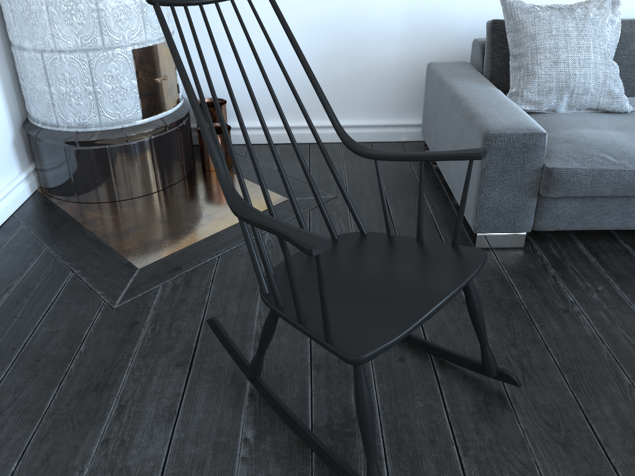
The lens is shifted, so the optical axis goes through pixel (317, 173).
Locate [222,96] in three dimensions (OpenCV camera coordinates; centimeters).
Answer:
(-52, -42, 299)

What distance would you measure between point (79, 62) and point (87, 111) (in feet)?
0.70

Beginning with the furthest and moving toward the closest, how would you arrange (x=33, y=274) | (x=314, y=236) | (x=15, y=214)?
(x=15, y=214), (x=33, y=274), (x=314, y=236)

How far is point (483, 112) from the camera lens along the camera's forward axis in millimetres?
2041

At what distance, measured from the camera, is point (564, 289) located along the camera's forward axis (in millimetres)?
1855

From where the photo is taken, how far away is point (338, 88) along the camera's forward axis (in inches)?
117

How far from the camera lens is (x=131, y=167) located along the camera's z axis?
2.44 metres

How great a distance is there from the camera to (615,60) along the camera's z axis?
2.50m

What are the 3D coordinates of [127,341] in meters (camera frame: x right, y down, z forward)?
(-0.57, 0.51, 1.65)

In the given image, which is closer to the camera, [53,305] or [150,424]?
[150,424]

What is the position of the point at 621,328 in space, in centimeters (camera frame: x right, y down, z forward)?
(93, 48, 167)

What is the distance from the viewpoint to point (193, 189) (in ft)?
8.44

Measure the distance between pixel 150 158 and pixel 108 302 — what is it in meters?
0.82

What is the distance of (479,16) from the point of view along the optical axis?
283 centimetres

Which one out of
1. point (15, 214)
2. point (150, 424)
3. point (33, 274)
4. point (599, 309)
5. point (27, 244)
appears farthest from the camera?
point (15, 214)

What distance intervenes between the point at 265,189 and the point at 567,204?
3.88 ft

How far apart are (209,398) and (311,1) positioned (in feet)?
6.58

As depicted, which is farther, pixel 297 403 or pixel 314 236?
pixel 297 403

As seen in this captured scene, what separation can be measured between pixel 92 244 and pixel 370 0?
176 cm

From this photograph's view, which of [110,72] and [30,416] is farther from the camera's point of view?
[110,72]

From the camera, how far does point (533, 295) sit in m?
1.82

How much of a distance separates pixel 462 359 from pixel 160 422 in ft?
2.68

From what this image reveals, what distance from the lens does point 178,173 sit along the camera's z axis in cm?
264
